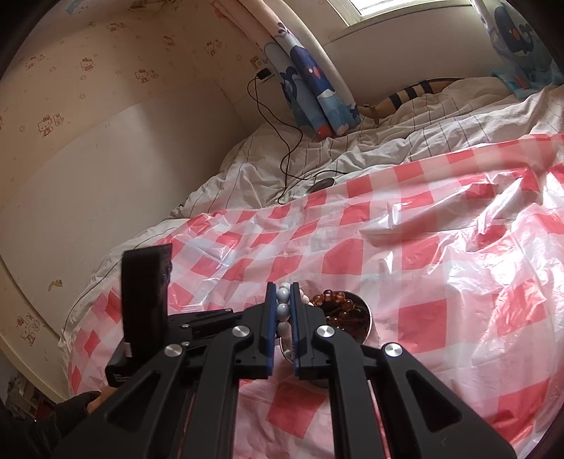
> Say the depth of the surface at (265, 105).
~922 millimetres
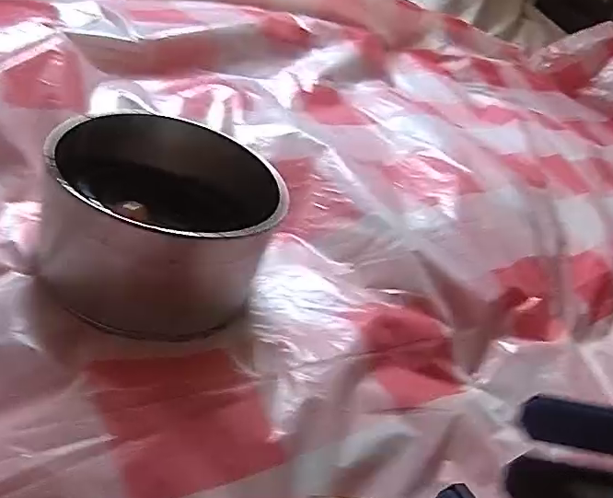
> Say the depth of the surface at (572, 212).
~443 millimetres
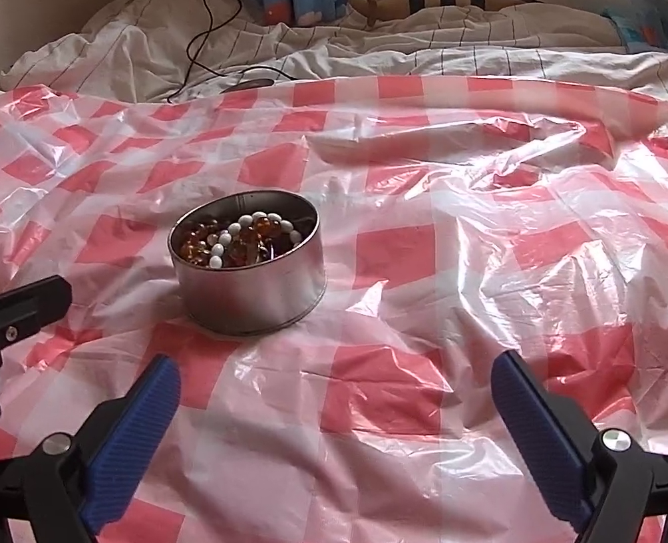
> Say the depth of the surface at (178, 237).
~253 millimetres
